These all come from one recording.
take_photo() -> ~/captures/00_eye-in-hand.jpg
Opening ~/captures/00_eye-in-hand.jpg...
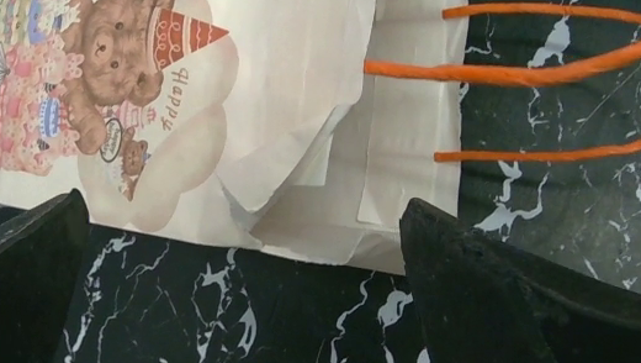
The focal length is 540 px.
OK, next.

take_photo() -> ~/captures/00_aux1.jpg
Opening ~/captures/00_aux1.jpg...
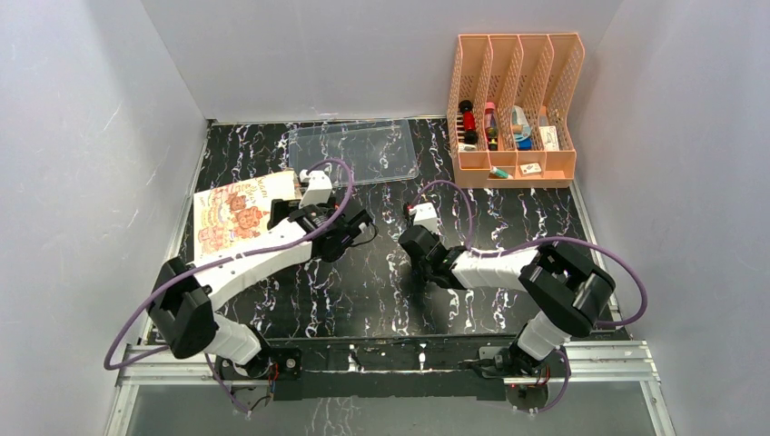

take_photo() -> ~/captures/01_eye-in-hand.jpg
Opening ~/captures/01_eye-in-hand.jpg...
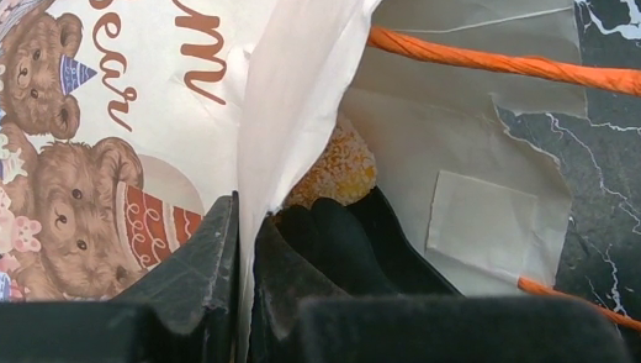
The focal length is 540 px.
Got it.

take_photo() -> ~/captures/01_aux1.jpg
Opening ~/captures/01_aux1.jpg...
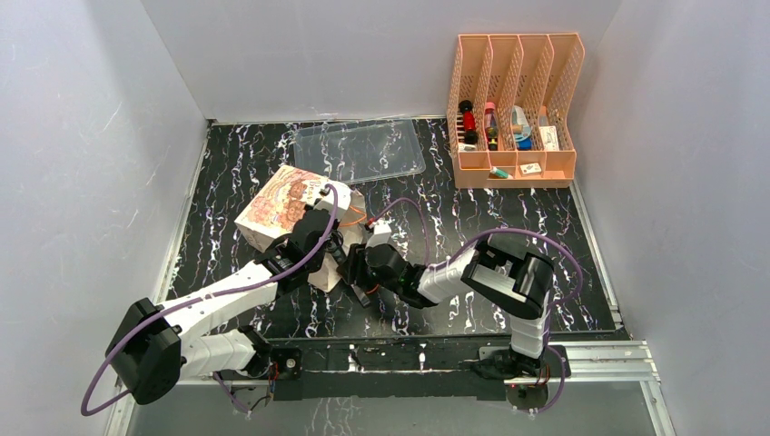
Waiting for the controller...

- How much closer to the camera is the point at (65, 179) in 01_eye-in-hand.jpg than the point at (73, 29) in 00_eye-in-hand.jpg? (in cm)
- 6.8 cm.
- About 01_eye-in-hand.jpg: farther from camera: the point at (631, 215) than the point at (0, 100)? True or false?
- True.
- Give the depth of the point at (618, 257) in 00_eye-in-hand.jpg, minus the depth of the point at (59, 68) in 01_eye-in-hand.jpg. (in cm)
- 10.1 cm.
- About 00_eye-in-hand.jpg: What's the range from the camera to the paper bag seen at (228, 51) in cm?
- 20.2 cm.
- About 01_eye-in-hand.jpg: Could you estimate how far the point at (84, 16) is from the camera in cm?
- 16.2 cm.
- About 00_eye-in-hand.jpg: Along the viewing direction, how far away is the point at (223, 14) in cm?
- 20.4 cm.
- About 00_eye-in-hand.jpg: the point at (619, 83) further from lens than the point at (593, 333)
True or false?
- True.
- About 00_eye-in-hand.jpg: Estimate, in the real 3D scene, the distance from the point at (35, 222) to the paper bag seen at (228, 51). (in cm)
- 11.2 cm.
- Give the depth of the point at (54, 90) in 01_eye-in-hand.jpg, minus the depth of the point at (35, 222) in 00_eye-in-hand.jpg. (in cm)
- 5.7 cm.
